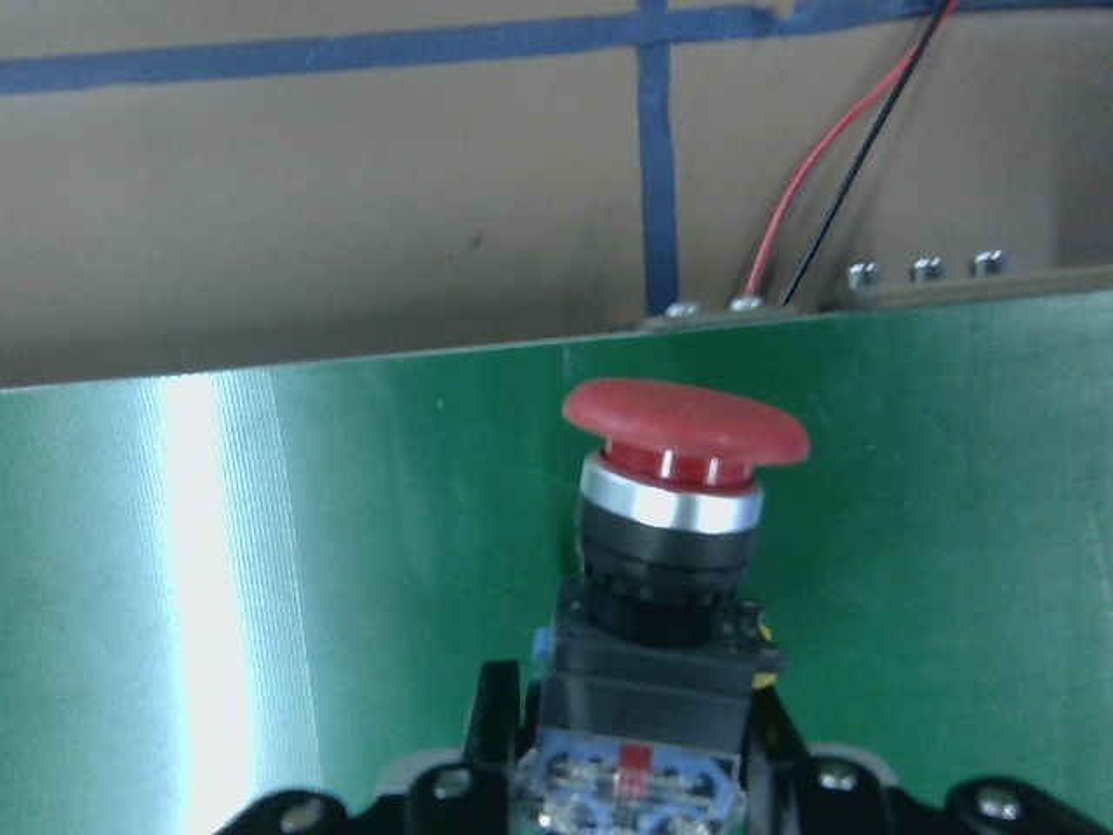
longest dimension the red-capped button
Answer: about 4.3 centimeters
Give me the range from the camera to the red-capped button.
Answer: about 13.1 centimeters
